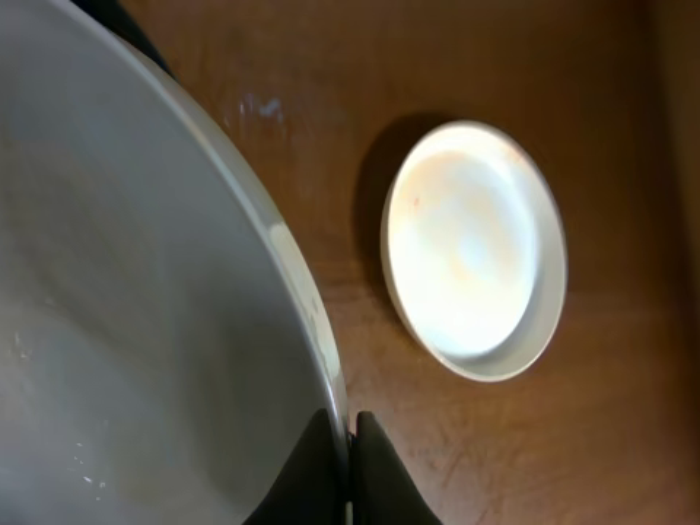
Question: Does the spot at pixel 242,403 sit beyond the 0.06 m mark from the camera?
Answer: Yes.

